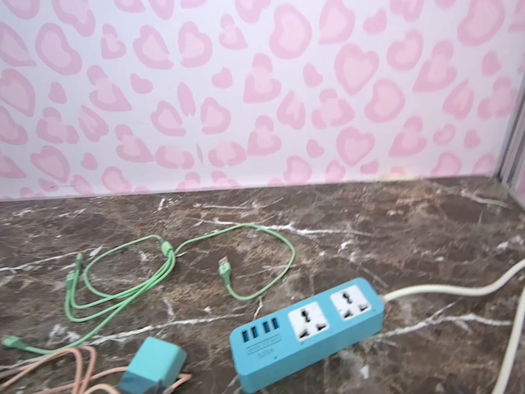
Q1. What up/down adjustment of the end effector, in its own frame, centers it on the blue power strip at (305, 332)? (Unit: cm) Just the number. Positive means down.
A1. 14.8

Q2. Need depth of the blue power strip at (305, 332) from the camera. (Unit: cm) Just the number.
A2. 29.1

